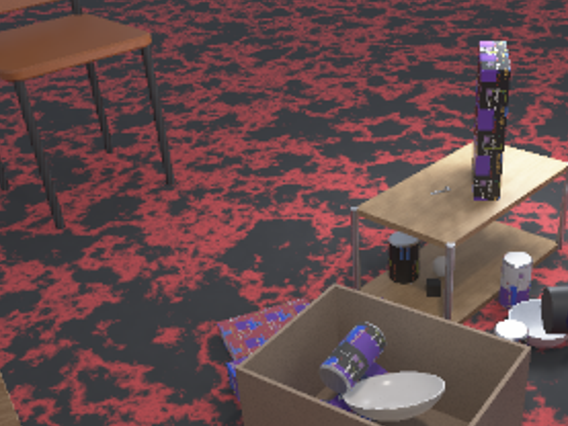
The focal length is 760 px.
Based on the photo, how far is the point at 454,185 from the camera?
5.780 ft

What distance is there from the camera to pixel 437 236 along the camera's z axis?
61.43 inches

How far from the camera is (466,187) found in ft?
5.733

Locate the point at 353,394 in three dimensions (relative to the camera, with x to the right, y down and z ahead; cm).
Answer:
(12.1, 31.5, 129.6)

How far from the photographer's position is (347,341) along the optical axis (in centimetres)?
128.8

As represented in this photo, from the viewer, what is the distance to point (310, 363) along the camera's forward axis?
4.742 ft

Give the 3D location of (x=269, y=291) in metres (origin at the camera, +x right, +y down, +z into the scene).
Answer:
(-0.035, 0.193, 1.856)

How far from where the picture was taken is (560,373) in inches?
58.81

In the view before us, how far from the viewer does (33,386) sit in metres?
1.610

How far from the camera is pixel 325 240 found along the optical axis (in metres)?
2.056

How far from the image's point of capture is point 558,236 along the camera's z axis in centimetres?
190.0

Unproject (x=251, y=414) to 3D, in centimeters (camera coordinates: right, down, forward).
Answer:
(-5.8, 34.9, 129.1)

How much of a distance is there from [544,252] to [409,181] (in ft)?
1.333
